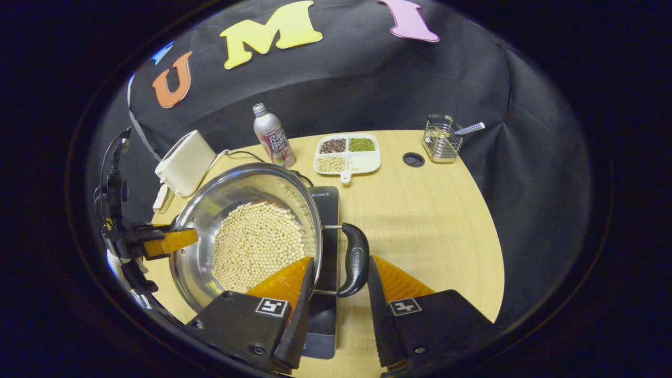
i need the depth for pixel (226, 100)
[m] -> 0.44 m
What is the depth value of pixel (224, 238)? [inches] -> 9 in
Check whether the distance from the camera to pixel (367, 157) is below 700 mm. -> Yes
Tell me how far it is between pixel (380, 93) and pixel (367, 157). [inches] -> 11 in
